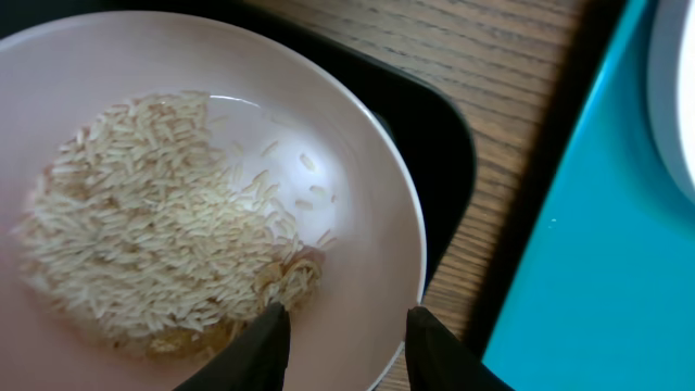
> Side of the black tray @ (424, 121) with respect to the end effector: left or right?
right
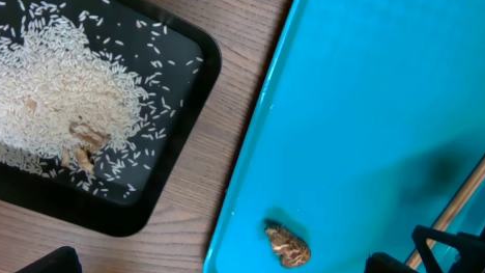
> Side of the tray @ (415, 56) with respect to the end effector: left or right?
right
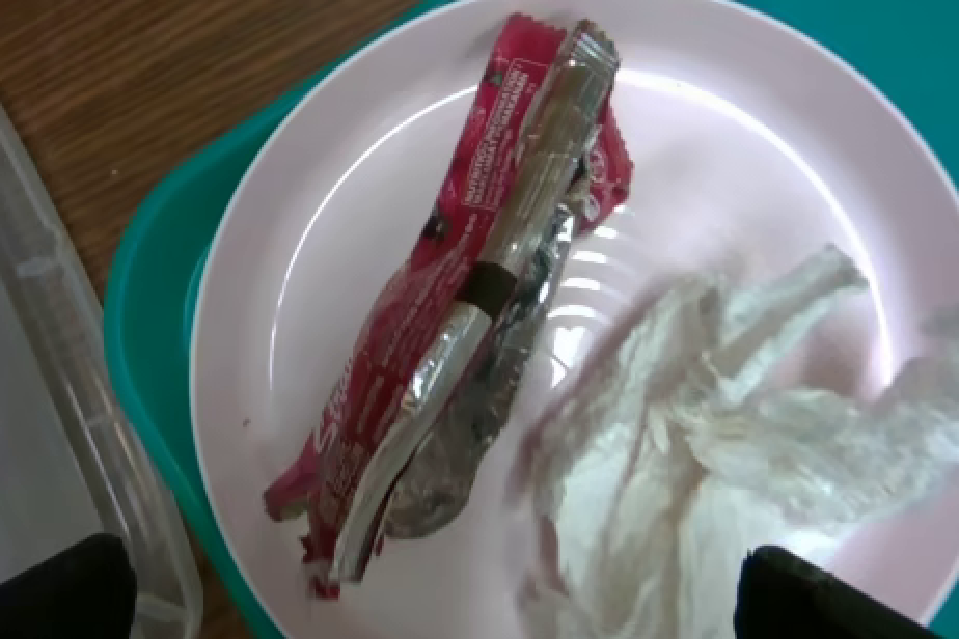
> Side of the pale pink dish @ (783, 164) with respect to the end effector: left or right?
right
